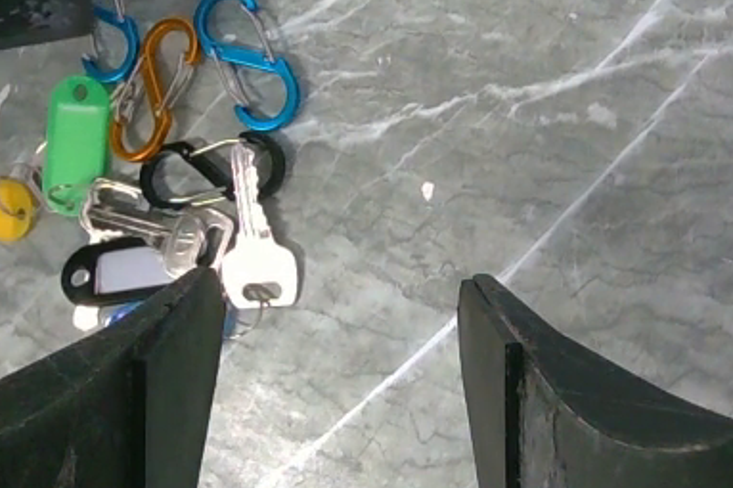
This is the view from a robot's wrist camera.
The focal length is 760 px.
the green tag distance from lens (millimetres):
260
